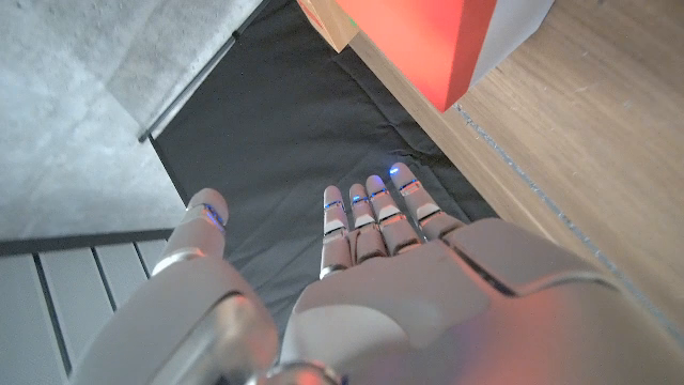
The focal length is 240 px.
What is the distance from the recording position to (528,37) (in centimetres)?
17.2

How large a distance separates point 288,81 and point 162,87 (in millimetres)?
583

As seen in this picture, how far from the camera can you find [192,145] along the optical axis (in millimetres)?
974

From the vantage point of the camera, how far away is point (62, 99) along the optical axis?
85.7 cm

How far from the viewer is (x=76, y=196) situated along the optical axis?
1172mm

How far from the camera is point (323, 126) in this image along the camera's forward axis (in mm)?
765

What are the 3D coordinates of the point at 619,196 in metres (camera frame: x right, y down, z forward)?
(0.234, -0.002, 0.197)

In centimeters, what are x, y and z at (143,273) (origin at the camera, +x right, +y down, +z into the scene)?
(-121.7, 43.1, 149.9)

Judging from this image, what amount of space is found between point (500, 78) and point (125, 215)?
1884 millimetres

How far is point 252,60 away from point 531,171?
90.0 cm

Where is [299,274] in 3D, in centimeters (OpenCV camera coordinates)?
(-12.7, 23.7, 81.3)

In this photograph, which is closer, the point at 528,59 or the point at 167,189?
the point at 528,59

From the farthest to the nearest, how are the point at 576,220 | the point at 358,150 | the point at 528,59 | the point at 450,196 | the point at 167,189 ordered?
the point at 167,189
the point at 358,150
the point at 450,196
the point at 576,220
the point at 528,59

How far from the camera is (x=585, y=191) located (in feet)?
0.754

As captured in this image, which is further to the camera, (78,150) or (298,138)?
(78,150)

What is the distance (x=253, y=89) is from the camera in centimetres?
86.4

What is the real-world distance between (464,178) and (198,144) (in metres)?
0.970

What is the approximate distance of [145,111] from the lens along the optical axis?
102.5 cm

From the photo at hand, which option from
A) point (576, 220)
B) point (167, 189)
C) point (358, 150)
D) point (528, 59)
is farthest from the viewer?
point (167, 189)

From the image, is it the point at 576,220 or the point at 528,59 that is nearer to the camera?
the point at 528,59

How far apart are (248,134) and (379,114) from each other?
0.485 m

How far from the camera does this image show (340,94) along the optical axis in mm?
741

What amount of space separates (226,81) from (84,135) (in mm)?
644
